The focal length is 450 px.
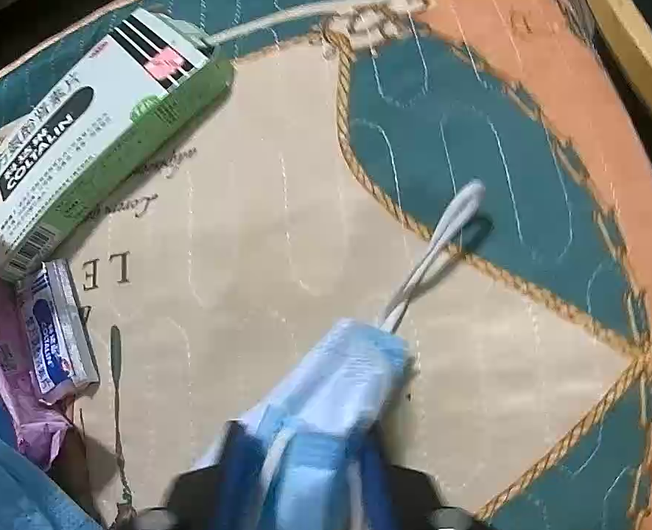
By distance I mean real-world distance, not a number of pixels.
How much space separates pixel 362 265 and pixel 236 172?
0.198 ft

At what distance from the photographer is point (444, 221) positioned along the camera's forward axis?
0.143 m

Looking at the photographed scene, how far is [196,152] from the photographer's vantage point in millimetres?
174

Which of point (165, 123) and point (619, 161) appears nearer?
point (619, 161)

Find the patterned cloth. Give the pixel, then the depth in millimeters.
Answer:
(236,259), 156 millimeters

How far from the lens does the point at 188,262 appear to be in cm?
16.0

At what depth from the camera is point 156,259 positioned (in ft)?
0.537

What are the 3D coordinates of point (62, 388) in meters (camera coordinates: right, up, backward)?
(-0.103, -0.045, -0.151)

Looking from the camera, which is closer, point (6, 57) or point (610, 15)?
point (610, 15)

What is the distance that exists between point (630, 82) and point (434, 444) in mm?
145

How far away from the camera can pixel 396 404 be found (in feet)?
0.430

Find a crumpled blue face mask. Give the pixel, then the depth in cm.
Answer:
(324, 436), 10.8 cm

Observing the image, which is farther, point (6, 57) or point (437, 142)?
point (6, 57)

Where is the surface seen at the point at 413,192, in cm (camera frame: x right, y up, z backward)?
(2.9, 2.4, -14.9)

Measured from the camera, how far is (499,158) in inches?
5.72

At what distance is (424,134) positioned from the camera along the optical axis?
154 millimetres

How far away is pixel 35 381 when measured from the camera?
15.0cm

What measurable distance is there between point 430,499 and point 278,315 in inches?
3.22

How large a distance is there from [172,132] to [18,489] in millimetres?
149

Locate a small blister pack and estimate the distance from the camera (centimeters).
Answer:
(55, 332), 15.6 centimeters
